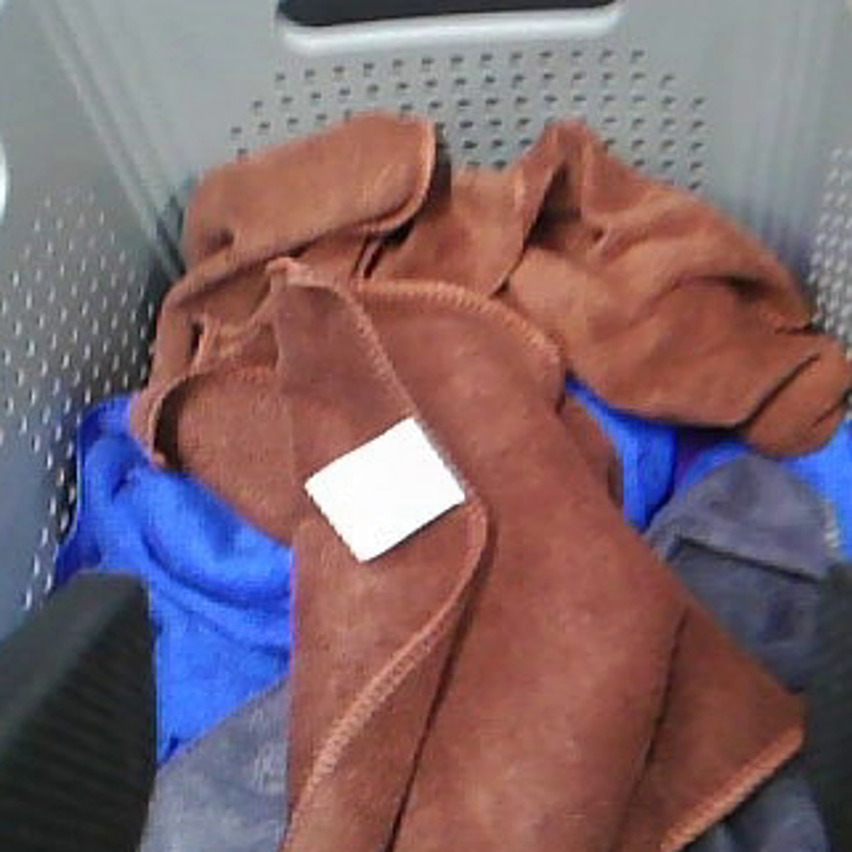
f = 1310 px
In this gripper-camera shot, is the blue cloth near 203,590 positioned within 20 inches of the fingertips, measured point to point?

Yes.

From the gripper's fingertips, is the grey cloth near 757,540 at most 20 inches away in a straight line?

Yes.

The crumpled reddish-brown terry towel near 508,670 is where the blue cloth near 203,590 has to end up. Which way does it move, left or right?

Right.

As the frame is displayed, does the grey cloth near 757,540 sit down or up from the crumpled reddish-brown terry towel near 508,670?

Up.

